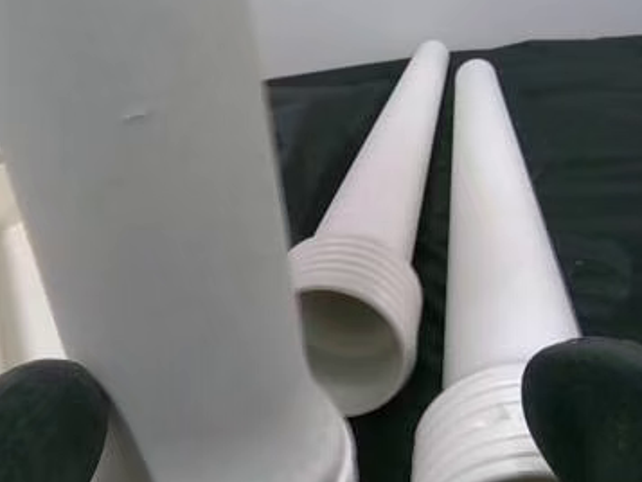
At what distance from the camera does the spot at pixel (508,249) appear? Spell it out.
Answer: Twenty-one centimetres.
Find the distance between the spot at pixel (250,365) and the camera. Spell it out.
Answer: Ten centimetres.
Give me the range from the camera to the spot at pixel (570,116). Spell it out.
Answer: Forty-three centimetres.
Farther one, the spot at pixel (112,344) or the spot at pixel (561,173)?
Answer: The spot at pixel (561,173).
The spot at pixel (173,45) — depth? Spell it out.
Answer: Eight centimetres.
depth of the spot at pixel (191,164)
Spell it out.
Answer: Nine centimetres.
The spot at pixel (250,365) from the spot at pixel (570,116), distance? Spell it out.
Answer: Thirty-eight centimetres.
